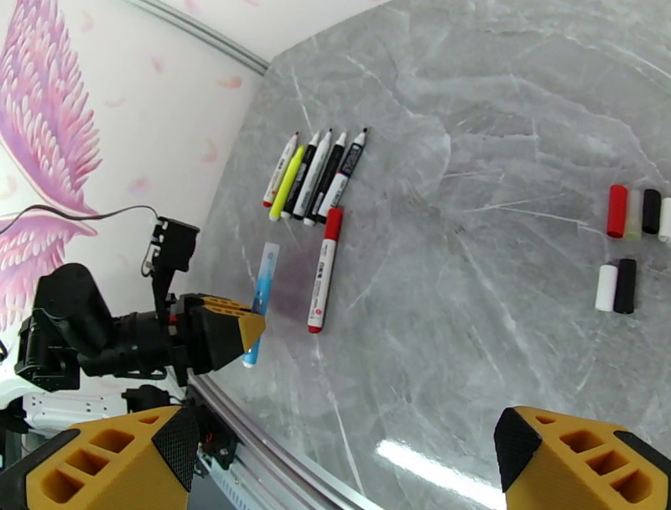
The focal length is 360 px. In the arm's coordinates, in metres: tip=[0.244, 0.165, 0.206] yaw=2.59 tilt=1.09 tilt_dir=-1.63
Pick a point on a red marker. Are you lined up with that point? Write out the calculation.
Red marker: at (334, 220)
Going straight down, the gripper lands at: (526, 400)
Error right in the picture ≈ -0.183 m
Error up in the picture ≈ 0.215 m
Picture right, in the arm's axes = (cos(yaw), sin(yaw)) = (cos(2.59), sin(2.59)) = (-0.852, 0.524)
Picture up, in the arm's axes = (-sin(yaw), cos(yaw)) = (-0.524, -0.852)
Move = error right · picture right + error up · picture up = -0.183 · (-0.852, 0.524) + 0.215 · (-0.524, -0.852) = (0.043, -0.279) m
Goal = tip + move = (0.244, 0.165) + (0.043, -0.279) = (0.287, -0.114) m
Length of the move = √(0.043² + (-0.279)²) = 0.282 m
Lined up (within 0.02 m)? 0.282 ≥ 0.02, so no
